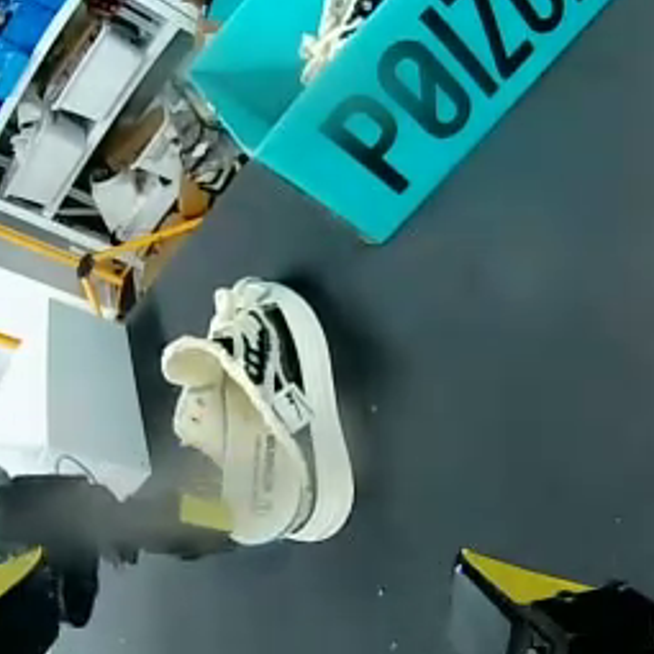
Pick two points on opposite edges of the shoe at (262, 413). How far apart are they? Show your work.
True span ≈ 13.4 cm
Edge pixels: (175, 432), (333, 399)
Span in pixels = sqrt((333 - 175)^2 + (432 - 399)^2) = 161 px
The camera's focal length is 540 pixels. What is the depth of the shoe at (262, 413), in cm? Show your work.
Distance from the camera = focal length * true span / span in pixels = 540 * 13.4 / 161 = 44.9 cm
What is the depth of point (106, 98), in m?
2.084
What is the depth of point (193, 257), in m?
0.739
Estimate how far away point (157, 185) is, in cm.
268.8
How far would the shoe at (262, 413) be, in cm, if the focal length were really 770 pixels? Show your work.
Distance from the camera = focal length * true span / span in pixels = 770 * 13.4 / 161 = 64.1 cm
